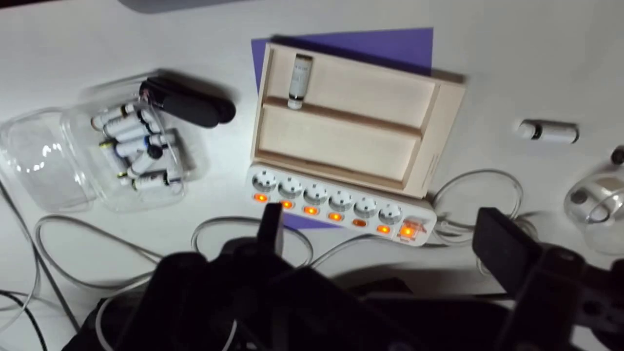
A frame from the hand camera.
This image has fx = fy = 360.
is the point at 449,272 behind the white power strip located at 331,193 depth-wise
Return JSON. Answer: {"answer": true}
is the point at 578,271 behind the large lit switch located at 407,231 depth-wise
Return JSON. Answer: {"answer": false}
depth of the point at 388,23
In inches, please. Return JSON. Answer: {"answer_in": 19.5}
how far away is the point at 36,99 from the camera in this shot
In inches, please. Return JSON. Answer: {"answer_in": 22.3}
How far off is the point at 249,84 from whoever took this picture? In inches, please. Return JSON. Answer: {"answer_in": 21.3}
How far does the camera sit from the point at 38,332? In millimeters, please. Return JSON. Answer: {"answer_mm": 732}
